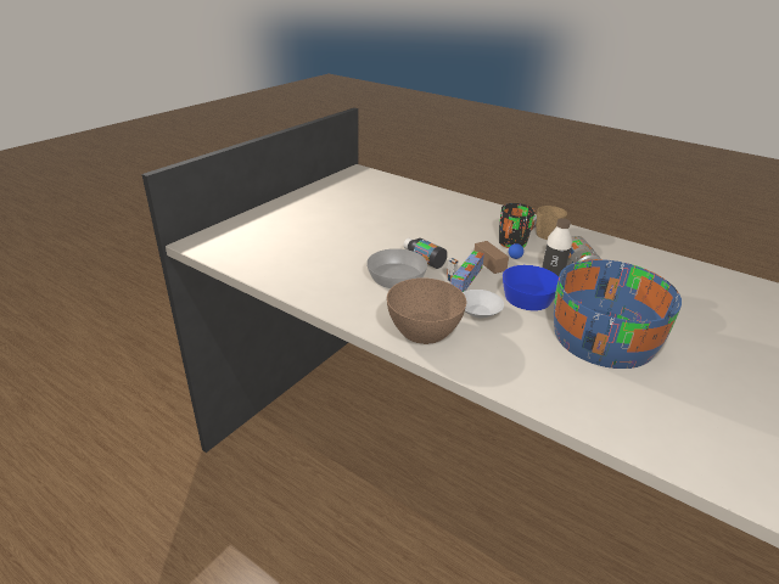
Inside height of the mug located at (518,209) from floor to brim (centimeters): 9.7 cm
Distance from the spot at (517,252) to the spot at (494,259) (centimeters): 9.4 cm
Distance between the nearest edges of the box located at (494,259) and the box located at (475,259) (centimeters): 1.1 cm
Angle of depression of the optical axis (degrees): 33°
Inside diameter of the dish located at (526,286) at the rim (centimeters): 12.9 cm
